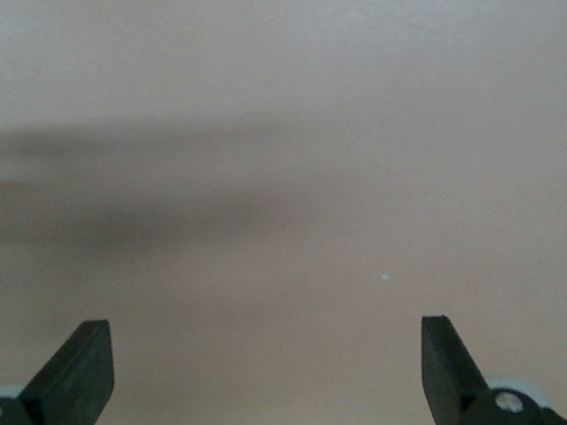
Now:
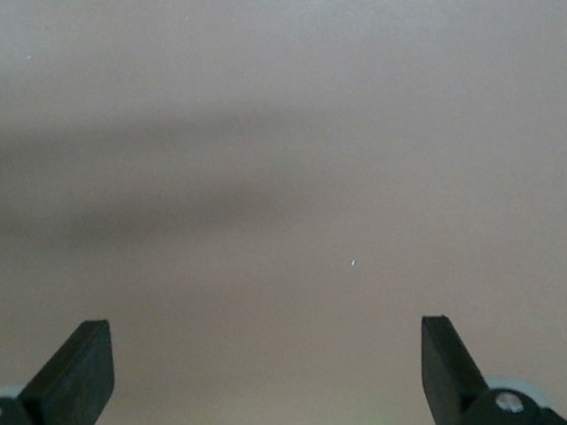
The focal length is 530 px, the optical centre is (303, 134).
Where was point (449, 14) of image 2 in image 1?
[485, 29]
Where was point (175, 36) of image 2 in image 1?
[212, 49]
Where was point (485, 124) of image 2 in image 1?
[521, 140]
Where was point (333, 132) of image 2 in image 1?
[366, 146]
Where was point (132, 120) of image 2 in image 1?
[168, 131]
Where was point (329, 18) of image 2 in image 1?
[364, 32]
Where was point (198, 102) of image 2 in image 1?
[233, 115]
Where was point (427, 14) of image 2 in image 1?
[463, 29]
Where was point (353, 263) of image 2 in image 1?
[385, 278]
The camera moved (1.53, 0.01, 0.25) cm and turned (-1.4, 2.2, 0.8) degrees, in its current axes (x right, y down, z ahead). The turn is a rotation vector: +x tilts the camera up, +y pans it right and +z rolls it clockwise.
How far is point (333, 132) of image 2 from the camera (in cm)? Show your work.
Same point in image 1: (366, 146)
Lens distortion: small
Without the rotation = (366, 146) rotated by (1.4, -2.2, -0.8) degrees = (346, 132)
Shift in x = 346 - 333 = 13 px
Pixels from centre = 346 - 303 = 43 px
Depth = (focal length * move right - pixels from centre * move ahead) / shift = (530 * 1.53 - 43 * 0.25) / 13 = (810.9 - 10.75) / 13 = 800.15 / 13 = 61.5 cm
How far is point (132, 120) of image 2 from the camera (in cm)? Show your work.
Same point in image 1: (168, 131)
Lens distortion: small
Without the rotation = (168, 131) rotated by (1.4, -2.2, -0.8) degrees = (146, 120)
Shift in x = 146 - 132 = 14 px
Pixels from centre = 146 - 303 = -157 px
Depth = (focal length * move right - pixels from centre * move ahead) / shift = (530 * 1.53 - (-157) * 0.25) / 14 = (810.9 - (-39.25)) / 14 = 850.15 / 14 = 60.7 cm
